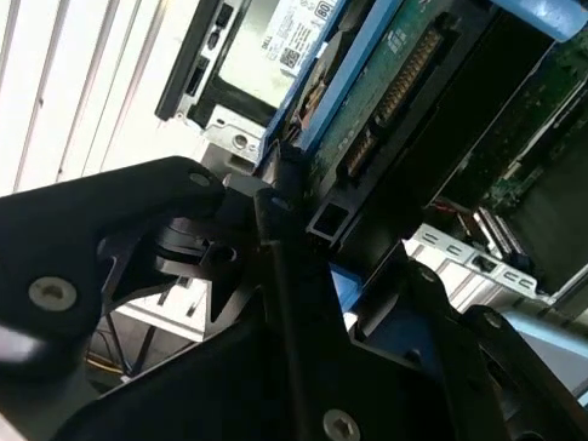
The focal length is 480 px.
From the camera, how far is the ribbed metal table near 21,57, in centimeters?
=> 46.2 centimeters or so.
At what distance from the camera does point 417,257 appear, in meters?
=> Roughly 0.570 meters.
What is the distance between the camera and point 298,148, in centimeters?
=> The camera is 15.4 centimeters from point 298,148.
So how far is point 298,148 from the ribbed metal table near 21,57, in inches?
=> About 16.8 inches, straight-line.
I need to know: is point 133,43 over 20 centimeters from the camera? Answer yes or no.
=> yes
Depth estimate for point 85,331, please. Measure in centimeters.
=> I'd say 6.6 centimeters.
